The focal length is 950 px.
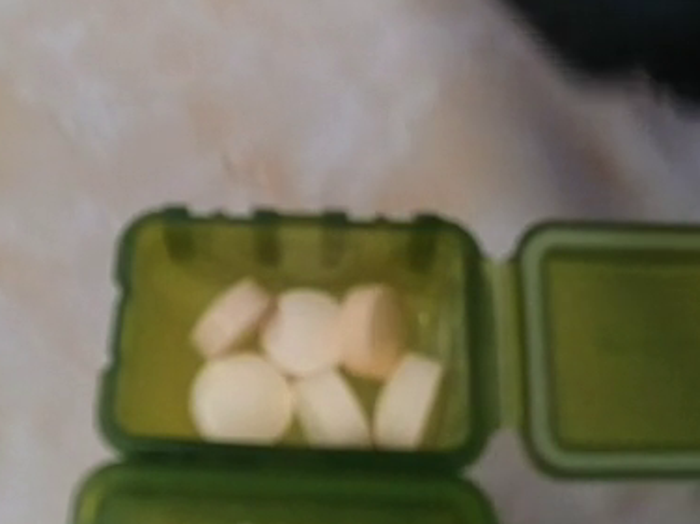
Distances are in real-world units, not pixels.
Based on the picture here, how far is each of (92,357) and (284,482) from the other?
93 millimetres

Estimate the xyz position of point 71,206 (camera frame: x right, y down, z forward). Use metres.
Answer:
(-0.055, -0.011, 0.184)

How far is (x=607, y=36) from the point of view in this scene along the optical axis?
71 millimetres

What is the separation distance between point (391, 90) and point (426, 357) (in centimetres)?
12.0

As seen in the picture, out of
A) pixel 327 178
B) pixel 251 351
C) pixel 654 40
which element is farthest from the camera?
pixel 327 178

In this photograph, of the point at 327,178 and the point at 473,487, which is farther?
the point at 327,178

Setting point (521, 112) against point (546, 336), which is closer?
point (546, 336)

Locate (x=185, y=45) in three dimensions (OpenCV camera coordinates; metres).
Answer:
(-0.036, -0.048, 0.207)

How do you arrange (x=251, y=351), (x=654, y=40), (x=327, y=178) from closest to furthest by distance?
(x=654, y=40) < (x=251, y=351) < (x=327, y=178)

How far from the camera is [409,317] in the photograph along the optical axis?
0.321 feet

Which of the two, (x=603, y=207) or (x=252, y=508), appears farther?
(x=603, y=207)

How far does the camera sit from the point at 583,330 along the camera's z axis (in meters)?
0.10

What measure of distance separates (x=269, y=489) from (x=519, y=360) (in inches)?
1.22

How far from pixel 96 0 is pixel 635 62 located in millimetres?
168

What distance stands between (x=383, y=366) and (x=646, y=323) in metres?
0.03

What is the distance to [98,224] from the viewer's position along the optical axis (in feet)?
0.60

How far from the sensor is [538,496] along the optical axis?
0.543 feet

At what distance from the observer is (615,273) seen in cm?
10.4

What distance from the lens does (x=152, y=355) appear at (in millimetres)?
93

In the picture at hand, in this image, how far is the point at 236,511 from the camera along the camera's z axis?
8.5cm

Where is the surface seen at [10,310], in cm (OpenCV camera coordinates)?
(-6.4, 0.9, 17.2)

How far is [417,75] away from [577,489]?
0.312 feet

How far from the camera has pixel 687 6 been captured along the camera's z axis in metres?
0.07
